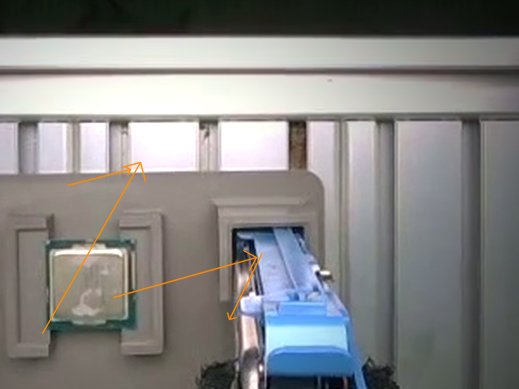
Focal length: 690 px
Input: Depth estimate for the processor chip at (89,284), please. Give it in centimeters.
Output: 27.9 centimetres
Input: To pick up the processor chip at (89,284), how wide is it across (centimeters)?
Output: 3.4 centimetres
